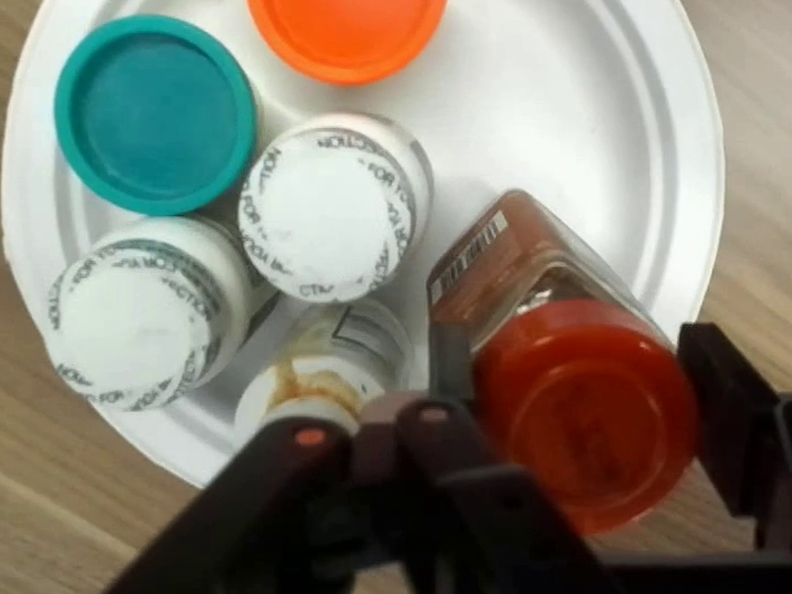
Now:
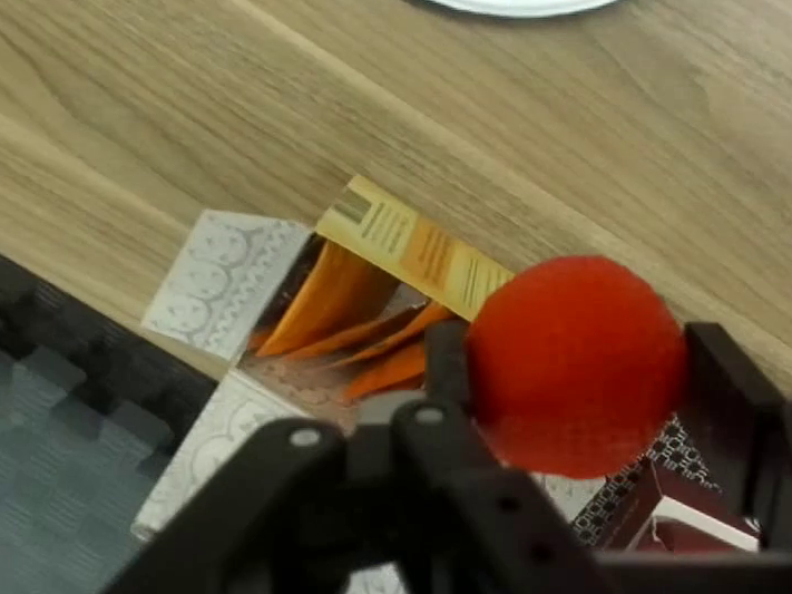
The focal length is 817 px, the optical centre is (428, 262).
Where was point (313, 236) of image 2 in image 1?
out of view
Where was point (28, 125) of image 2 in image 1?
out of view
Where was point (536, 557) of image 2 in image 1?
on the gripper
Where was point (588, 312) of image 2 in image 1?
moved
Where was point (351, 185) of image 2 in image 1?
out of view
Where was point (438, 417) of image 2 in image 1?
on the gripper
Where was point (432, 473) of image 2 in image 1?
on the gripper
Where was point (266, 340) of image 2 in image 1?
out of view
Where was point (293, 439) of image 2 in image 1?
on the gripper
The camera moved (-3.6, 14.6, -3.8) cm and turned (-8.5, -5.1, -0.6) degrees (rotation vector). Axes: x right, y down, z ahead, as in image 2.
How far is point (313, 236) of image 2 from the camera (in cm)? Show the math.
Same point in image 1: out of view, so can't triangulate
Depth by eye ~ 29.8 cm
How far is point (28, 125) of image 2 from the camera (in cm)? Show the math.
Same point in image 1: out of view, so can't triangulate
Depth by eye ~ 37.5 cm
